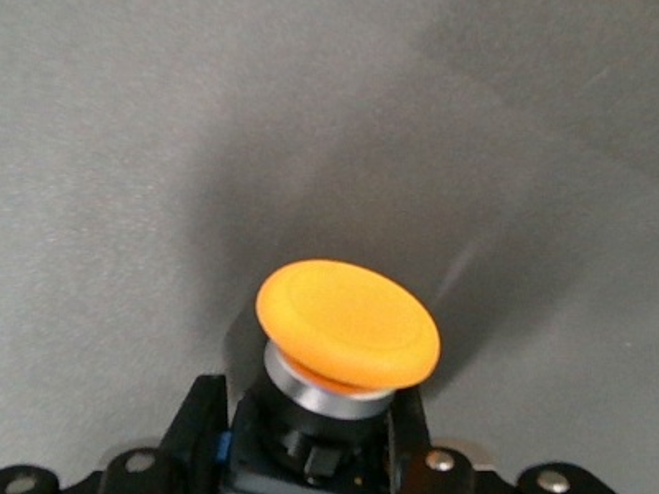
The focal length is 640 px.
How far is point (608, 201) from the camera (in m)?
0.153
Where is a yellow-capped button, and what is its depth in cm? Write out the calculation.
Position in the image: (341, 323)
Edges: (262, 286), (430, 369)
Apparent size = sqrt((430 - 262)^2 + (369 - 286)^2) = 187 px
Actual size ≈ 3.9 cm
Depth = focal length * actual size / apparent size = 640 * 3.9 / 187 = 13.3 cm
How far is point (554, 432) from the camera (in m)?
0.171
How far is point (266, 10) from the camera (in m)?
0.137
